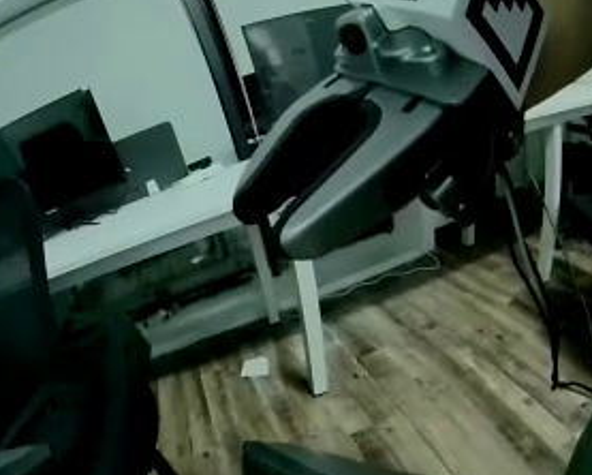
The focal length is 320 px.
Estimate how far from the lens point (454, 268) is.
About 192 centimetres from the camera.
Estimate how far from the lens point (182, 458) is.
About 97 centimetres from the camera.
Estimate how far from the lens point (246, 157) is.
About 178 centimetres from the camera.
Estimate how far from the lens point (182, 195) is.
About 110 centimetres from the camera.
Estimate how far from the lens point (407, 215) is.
About 218 centimetres from the camera.
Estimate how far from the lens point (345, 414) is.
About 114 centimetres from the camera.
